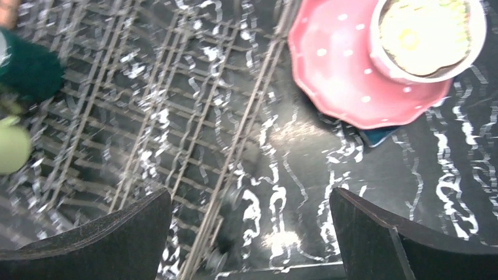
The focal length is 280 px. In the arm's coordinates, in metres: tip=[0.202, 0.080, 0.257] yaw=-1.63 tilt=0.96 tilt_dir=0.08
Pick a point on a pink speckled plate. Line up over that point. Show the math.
Pink speckled plate: pixel (353, 93)
Where the gripper would land: (281, 181)
Gap right in the image ≈ 0.092 m
Gap up in the image ≈ 0.107 m
Image right, in the arm's axes = (cos(yaw), sin(yaw)) = (cos(-1.63), sin(-1.63)) = (-0.059, -0.998)
Image up, in the arm's axes = (-sin(yaw), cos(yaw)) = (0.998, -0.059)
Move = gap right * image right + gap up * image up = 0.092 * (-0.059, -0.998) + 0.107 * (0.998, -0.059) = (0.101, -0.098) m
Goal = tip + move = (0.202, 0.080) + (0.101, -0.098) = (0.303, -0.018) m
Distance to move = sqrt(0.101^2 + (-0.098)^2) = 0.141 m
Lined up to begin with (within 0.02 m)? 0.141 >= 0.02, so no
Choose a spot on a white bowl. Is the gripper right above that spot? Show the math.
White bowl: pixel (384, 64)
Where the gripper would land: (281, 181)
Gap right in the image ≈ 0.117 m
Gap up in the image ≈ 0.123 m
Image right, in the arm's axes = (cos(yaw), sin(yaw)) = (cos(-1.63), sin(-1.63)) = (-0.059, -0.998)
Image up, in the arm's axes = (-sin(yaw), cos(yaw)) = (0.998, -0.059)
Move = gap right * image right + gap up * image up = 0.117 * (-0.059, -0.998) + 0.123 * (0.998, -0.059) = (0.116, -0.124) m
Goal = tip + move = (0.202, 0.080) + (0.116, -0.124) = (0.318, -0.044) m
Distance to move = sqrt(0.116^2 + (-0.124)^2) = 0.170 m
Lined up (within 0.02 m)? 0.170 >= 0.02, so no
